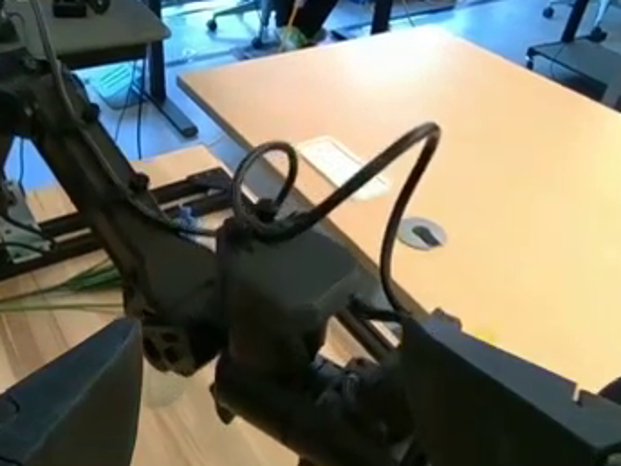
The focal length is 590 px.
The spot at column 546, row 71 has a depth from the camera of 3465 mm.
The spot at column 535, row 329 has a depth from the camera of 778 mm.
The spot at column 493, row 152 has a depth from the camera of 1118 mm.
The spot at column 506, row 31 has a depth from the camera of 3899 mm.
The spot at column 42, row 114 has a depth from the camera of 393 mm.
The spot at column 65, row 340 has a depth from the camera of 667 mm.
